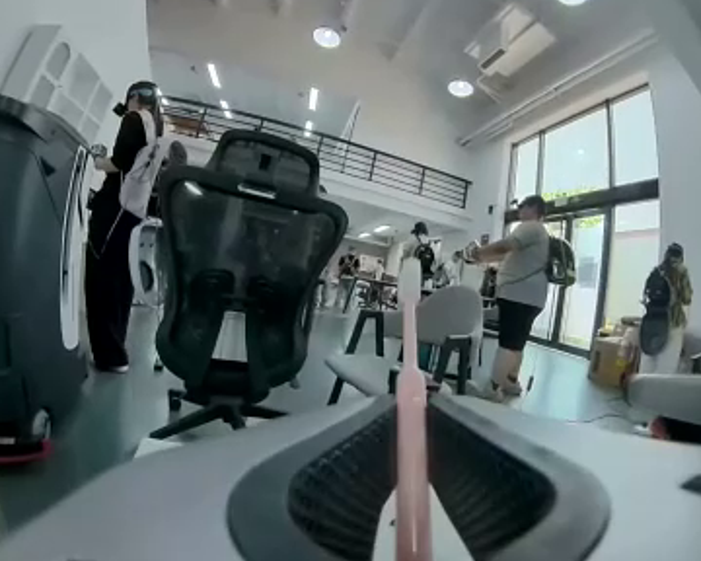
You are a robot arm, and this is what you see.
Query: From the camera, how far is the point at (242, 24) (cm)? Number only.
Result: 457.9
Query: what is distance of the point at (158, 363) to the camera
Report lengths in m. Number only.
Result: 1.645
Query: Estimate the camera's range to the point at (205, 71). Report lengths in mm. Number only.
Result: 5130
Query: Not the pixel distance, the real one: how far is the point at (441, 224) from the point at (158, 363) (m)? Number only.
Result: 5.431
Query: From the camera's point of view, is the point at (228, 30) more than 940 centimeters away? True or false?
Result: false
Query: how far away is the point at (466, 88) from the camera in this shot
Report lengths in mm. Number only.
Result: 4468
